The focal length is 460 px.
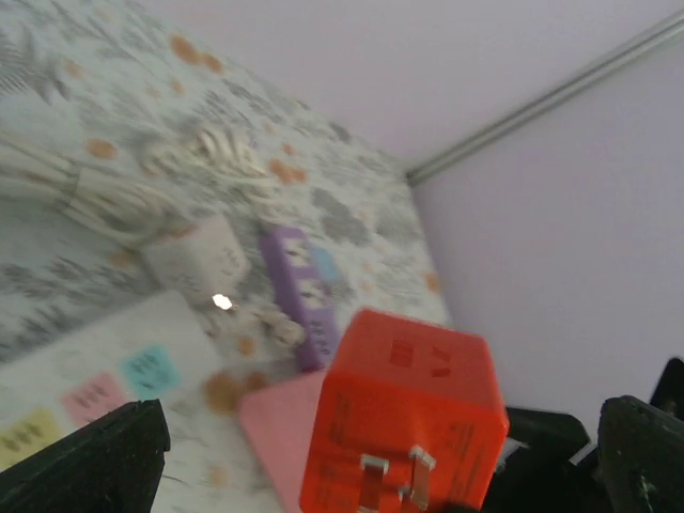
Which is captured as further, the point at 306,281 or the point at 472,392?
the point at 306,281

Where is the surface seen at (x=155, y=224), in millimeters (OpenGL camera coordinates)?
(-155, 26, -394)

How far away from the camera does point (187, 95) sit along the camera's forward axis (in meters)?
0.535

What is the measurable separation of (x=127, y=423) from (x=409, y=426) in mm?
90

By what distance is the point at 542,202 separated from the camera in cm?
80.8

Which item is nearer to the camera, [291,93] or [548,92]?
[291,93]

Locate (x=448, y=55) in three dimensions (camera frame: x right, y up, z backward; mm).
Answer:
(162, 306, -691)

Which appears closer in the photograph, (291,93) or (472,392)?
(472,392)

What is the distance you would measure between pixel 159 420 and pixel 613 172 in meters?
0.827

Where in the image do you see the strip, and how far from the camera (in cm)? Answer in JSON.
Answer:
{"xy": [64, 384], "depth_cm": 29.6}

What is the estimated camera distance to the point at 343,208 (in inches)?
27.66

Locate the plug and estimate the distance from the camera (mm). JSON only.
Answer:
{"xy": [406, 412], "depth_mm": 146}

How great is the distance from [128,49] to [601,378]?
778 millimetres

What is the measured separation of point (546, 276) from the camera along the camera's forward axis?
78.0cm

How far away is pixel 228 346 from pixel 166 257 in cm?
10.9

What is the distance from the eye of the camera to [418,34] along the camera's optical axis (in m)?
0.643

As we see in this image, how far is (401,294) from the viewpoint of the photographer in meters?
0.734

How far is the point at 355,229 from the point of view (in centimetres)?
70.3

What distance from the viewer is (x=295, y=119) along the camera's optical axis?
69.7 cm
